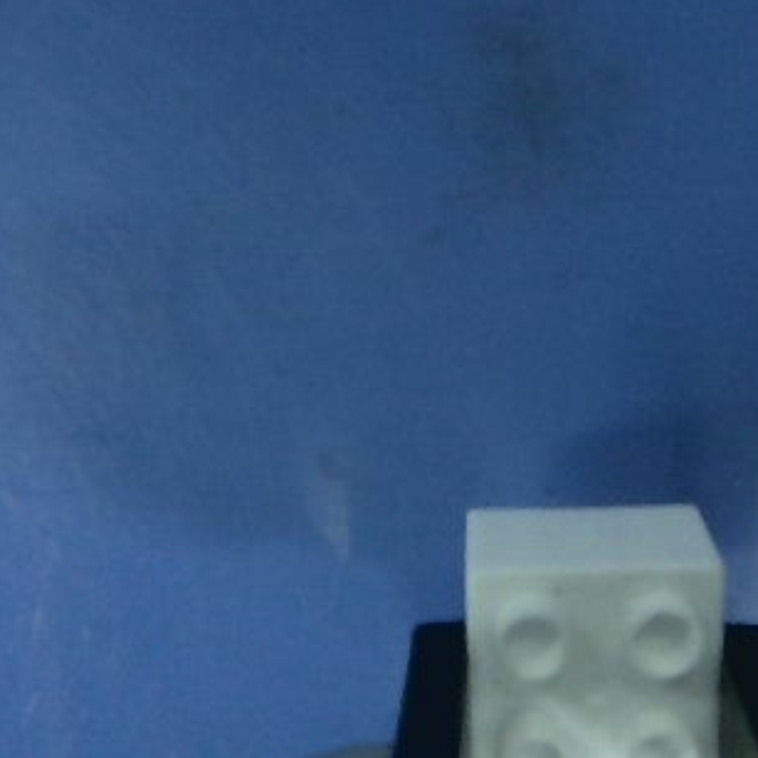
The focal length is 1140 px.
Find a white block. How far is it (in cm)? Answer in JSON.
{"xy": [596, 603], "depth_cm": 14.4}
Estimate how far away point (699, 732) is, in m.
0.145
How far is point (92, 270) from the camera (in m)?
0.163
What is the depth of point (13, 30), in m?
0.159
